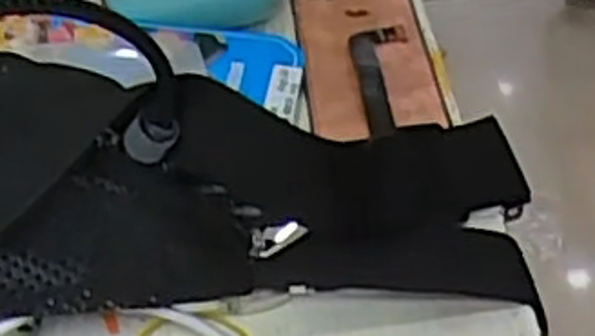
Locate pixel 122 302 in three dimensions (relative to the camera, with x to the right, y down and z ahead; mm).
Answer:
(-54, 42, 327)

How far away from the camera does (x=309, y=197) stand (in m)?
0.35

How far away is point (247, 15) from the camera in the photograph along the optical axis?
504 millimetres

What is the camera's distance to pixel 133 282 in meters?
0.33

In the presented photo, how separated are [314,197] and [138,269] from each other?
6.3cm

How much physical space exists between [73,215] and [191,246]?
0.04m

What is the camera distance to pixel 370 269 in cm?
35.7

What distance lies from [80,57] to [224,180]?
6.32 inches

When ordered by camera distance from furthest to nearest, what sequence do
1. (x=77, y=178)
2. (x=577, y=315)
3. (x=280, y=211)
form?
(x=577, y=315)
(x=280, y=211)
(x=77, y=178)

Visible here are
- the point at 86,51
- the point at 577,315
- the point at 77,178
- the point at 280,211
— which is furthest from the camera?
the point at 577,315

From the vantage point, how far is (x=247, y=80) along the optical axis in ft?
1.51

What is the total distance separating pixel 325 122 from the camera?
0.45 m

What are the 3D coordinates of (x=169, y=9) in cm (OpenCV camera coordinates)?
(-6.0, -7.3, 48.2)

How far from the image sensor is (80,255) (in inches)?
12.46

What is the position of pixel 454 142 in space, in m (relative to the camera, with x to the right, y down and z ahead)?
(0.059, -0.010, 0.403)

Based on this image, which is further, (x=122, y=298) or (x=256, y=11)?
(x=256, y=11)

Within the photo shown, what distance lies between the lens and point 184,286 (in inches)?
13.10

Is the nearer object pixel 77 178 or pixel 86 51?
pixel 77 178

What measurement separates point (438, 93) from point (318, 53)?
0.07 meters

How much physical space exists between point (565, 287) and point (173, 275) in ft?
3.90

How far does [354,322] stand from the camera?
370 mm
